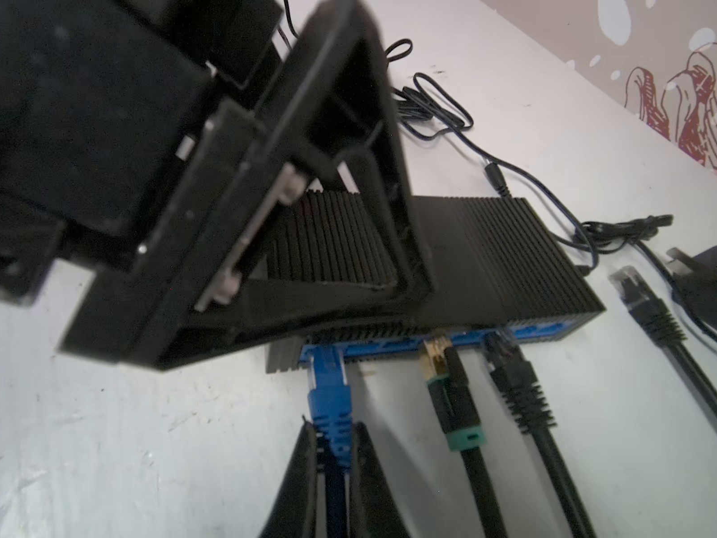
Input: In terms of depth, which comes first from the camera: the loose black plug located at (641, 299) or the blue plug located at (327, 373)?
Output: the blue plug
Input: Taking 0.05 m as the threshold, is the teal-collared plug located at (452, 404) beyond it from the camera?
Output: yes
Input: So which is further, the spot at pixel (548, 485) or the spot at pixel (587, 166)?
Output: the spot at pixel (587, 166)
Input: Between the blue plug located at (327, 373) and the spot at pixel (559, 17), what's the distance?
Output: roughly 0.55 m
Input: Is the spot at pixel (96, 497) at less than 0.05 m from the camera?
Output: no
